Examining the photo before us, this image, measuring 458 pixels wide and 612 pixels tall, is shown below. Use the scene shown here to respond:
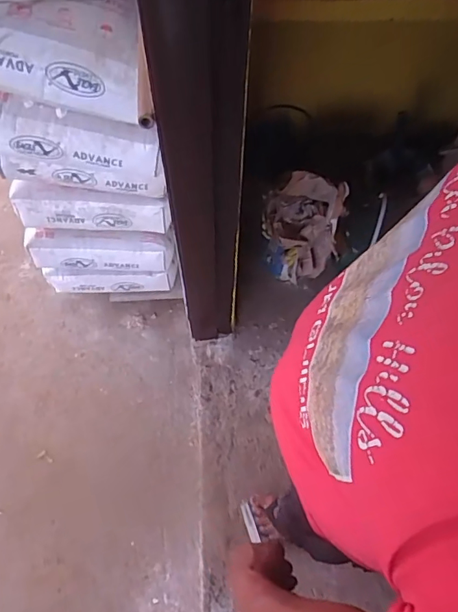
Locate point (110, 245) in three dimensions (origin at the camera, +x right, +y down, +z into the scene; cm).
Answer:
(-31.9, -16.4, 129.8)

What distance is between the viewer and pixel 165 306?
1.587 m

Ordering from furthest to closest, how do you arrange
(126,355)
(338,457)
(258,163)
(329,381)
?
(258,163) > (126,355) > (329,381) > (338,457)

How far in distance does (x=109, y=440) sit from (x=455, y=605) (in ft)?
4.605

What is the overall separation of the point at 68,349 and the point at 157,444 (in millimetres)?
417

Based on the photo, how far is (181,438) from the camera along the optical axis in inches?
57.05

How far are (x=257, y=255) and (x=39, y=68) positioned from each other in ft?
2.964

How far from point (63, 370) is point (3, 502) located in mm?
403

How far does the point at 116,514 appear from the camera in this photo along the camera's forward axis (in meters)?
1.387

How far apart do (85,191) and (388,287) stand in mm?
971

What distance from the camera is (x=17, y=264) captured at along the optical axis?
168.2cm

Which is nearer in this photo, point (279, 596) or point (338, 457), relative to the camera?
point (338, 457)

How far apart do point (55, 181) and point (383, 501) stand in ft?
3.399

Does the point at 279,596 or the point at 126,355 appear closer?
the point at 279,596

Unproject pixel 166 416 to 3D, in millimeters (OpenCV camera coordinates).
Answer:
(-194, 341, 1494)

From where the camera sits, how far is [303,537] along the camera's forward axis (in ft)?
1.946

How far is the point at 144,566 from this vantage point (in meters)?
1.317

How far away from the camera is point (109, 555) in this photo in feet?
4.377

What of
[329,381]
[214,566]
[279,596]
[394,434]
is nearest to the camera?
[394,434]

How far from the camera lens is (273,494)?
129.5cm

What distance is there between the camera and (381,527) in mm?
227

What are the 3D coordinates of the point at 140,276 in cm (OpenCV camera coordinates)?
(-25.8, -8.6, 140.3)

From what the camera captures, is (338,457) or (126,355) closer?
(338,457)
